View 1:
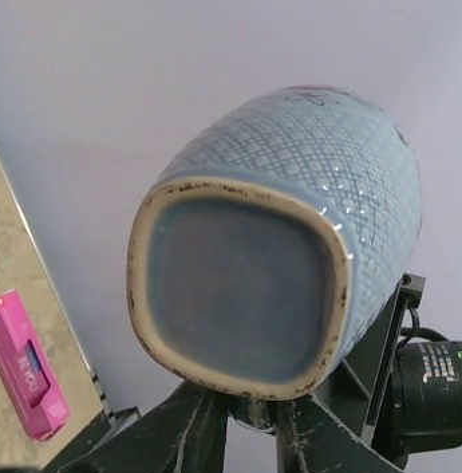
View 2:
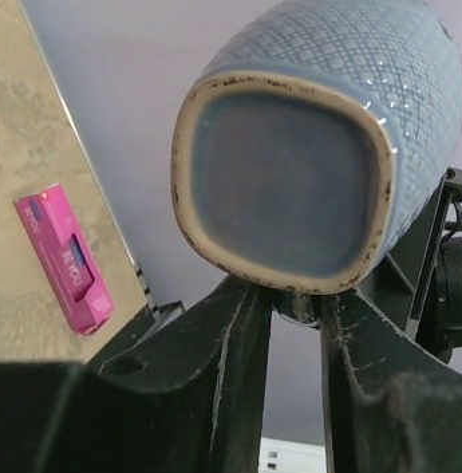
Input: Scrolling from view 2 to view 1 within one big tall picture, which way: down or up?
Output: up
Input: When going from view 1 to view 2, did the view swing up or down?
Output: down
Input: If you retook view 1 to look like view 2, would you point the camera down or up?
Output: down
